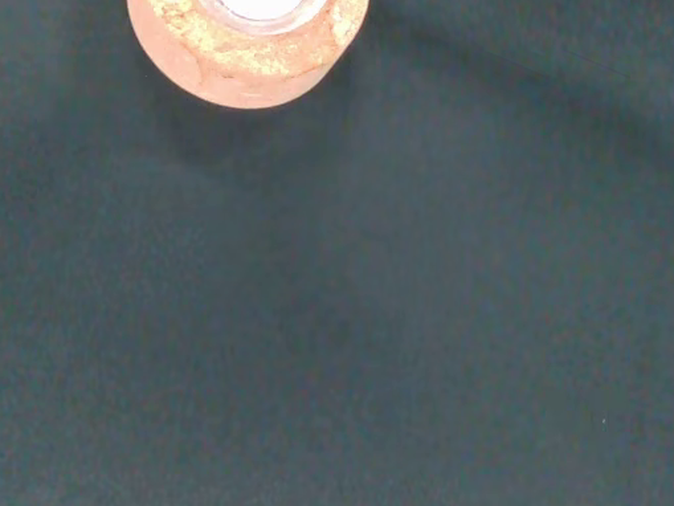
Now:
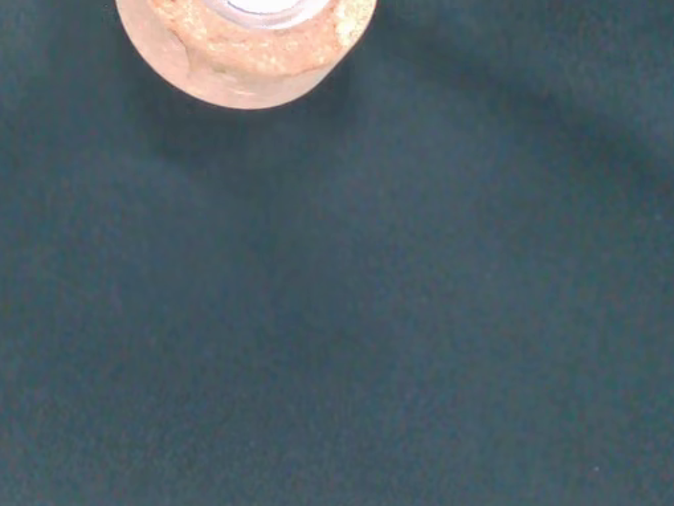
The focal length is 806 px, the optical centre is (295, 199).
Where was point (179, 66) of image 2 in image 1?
[191, 75]
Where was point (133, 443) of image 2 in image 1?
[172, 417]
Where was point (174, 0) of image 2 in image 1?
[182, 16]
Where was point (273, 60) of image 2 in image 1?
[276, 63]
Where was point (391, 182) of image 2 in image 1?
[394, 166]
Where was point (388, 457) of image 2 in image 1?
[406, 419]
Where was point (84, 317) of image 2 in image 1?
[121, 308]
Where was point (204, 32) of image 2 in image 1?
[211, 43]
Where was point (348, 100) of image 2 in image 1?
[350, 92]
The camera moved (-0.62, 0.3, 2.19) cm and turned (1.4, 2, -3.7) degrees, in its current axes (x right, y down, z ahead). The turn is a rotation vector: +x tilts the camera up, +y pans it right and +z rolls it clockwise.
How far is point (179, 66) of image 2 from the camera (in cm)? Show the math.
Same point in image 1: (191, 75)
Lens distortion: small
With the camera's turn undone = (191, 75) rotated by (-1.4, -2, 3.7) degrees = (170, 87)
Disparity in y = 87 - 66 = 21 px
Pixels from centre = 87 - 199 = -112 px
Depth = (focal length * move down - pixels from centre * move ahead) / disparity = (806 * 0.3 - (-112) * 2.19) / 21 = (241.8 - (-245.28)) / 21 = 487.08 / 21 = 23.2 cm
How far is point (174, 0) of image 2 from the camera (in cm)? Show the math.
Same point in image 1: (182, 16)
Lens distortion: small
With the camera's turn undone = (182, 16) rotated by (-1.4, -2, 3.7) degrees = (165, 28)
Disparity in y = 28 - 0 = 28 px
Pixels from centre = 28 - 199 = -171 px
Depth = (focal length * move down - pixels from centre * move ahead) / disparity = (806 * 0.3 - (-171) * 2.19) / 28 = (241.8 - (-374.49)) / 28 = 616.29 / 28 = 22.0 cm
